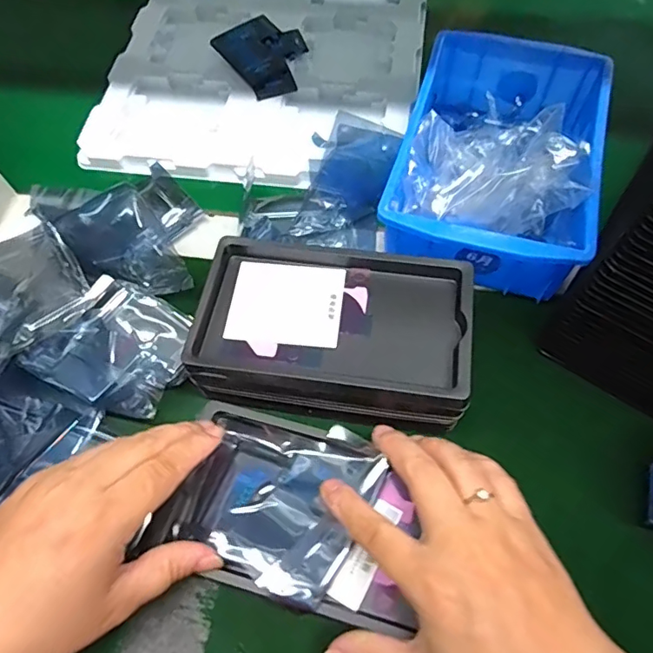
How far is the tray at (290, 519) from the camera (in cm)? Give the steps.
Edges: (137, 539), (417, 626)
Real size ~ 16.2 cm
Size in the image = sqrt((417 - 137)**2 + (626 - 539)**2) = 293 px
Focal length ~ 520 px
Distance = focal length * real size / size in the image = 520 * 16.2 / 293 = 28.8 cm
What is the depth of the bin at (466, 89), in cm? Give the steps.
Edges: (540, 41), (479, 286)
Real size ~ 18.6 cm
Size in the image = sqrt((540 - 479)**2 + (286 - 41)**2) = 252 px
Distance = focal length * real size / size in the image = 520 * 18.6 / 252 = 38.4 cm
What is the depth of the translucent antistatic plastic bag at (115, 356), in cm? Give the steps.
Edges: (47, 314), (181, 383)
Real size ~ 10.0 cm
Size in the image = sqrt((181 - 47)**2 + (383 - 314)**2) = 151 px
Distance = focal length * real size / size in the image = 520 * 10.0 / 151 = 34.4 cm
